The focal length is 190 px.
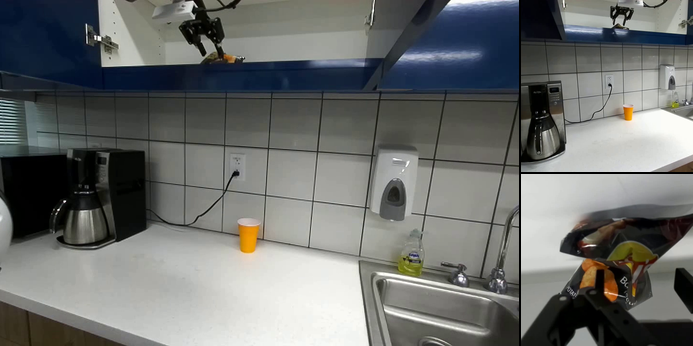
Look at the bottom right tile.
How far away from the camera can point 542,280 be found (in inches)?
14.53

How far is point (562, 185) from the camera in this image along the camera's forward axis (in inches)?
5.56

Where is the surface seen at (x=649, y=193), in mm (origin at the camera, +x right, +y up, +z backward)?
(35, 55, -154)

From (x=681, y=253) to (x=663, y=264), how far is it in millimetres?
41

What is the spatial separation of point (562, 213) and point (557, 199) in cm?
2.0

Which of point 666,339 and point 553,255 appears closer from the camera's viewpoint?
point 666,339

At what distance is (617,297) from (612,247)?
0.192ft

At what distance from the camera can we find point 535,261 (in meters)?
0.28

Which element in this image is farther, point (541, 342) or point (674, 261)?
point (674, 261)

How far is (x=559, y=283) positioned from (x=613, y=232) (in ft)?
0.84

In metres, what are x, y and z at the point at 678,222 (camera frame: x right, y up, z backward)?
(0.059, 0.030, -0.153)

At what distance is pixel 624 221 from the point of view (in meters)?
0.15

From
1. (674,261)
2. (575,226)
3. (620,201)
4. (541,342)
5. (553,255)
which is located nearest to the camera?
(541,342)

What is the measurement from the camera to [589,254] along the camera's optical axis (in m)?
0.16

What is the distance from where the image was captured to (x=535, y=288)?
378 mm

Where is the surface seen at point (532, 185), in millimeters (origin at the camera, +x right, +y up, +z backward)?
(-56, 56, -140)

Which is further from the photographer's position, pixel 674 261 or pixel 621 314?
pixel 674 261

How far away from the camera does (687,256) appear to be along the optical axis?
11.12 inches

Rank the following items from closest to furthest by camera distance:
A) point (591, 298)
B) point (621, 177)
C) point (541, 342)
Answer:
point (541, 342) → point (591, 298) → point (621, 177)

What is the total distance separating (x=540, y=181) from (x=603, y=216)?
0.214 feet

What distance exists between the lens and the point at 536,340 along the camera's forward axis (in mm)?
83

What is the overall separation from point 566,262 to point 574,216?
0.394ft

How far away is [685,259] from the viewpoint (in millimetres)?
295
